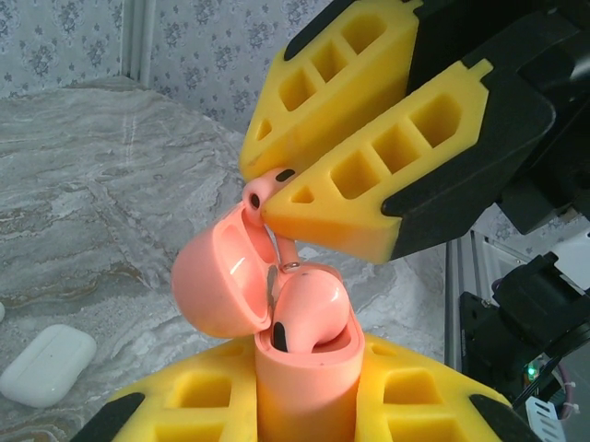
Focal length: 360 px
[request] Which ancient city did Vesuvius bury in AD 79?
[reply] Pompeii
[request] How much distance lies between point x=78, y=296 and the orange-pink charging case at x=304, y=391, point to point in inches? Digits only.
[reply] 13.5
[request] Need to know the nearer one: point x=208, y=385 or point x=33, y=147.
[reply] point x=208, y=385
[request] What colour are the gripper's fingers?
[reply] The gripper's fingers are yellow and black.
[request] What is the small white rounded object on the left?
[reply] A closed earbud case
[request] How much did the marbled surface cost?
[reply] The photo can't show that
